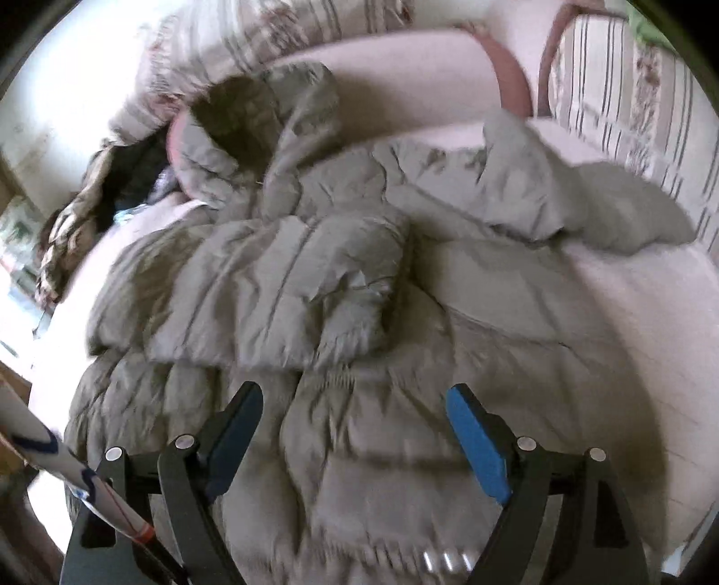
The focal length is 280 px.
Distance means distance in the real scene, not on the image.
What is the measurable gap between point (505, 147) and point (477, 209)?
73 mm

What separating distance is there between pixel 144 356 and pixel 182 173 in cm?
32.2

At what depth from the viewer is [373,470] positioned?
0.386 feet

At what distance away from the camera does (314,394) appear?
15.3 cm

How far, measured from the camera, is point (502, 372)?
12.9cm

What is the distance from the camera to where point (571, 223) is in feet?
0.52

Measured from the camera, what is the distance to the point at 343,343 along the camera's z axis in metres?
0.16

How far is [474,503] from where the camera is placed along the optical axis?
0.10 meters

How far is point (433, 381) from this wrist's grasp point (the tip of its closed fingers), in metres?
0.04

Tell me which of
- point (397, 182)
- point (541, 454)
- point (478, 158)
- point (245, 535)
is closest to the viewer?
point (541, 454)

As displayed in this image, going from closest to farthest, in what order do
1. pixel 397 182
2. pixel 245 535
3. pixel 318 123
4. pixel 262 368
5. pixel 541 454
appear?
pixel 541 454, pixel 245 535, pixel 262 368, pixel 397 182, pixel 318 123

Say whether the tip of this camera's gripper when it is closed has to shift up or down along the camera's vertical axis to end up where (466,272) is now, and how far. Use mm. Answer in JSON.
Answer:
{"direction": "up", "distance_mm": 61}

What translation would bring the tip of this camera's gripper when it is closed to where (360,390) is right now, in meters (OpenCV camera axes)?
(0.001, 0.007, 0.018)

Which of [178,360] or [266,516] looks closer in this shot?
[266,516]

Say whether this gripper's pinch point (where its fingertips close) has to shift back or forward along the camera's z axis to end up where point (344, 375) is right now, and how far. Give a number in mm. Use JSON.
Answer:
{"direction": "forward", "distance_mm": 27}

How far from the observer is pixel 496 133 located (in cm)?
20.8

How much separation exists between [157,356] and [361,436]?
0.592 feet

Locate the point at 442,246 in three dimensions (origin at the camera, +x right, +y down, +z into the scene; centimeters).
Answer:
(6.5, -4.8, 19.9)

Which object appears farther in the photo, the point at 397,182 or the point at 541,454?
the point at 397,182

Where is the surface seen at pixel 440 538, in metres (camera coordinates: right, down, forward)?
(0.038, 0.102, 0.089)

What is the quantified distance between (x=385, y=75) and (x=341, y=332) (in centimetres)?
50.6

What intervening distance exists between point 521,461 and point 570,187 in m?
0.22

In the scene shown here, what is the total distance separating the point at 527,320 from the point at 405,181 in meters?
0.20

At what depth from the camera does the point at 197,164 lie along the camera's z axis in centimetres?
33.5

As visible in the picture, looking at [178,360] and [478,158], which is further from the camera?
[478,158]

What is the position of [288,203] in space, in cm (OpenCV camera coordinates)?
(-7.9, -12.4, 29.8)

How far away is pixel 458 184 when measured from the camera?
224 mm
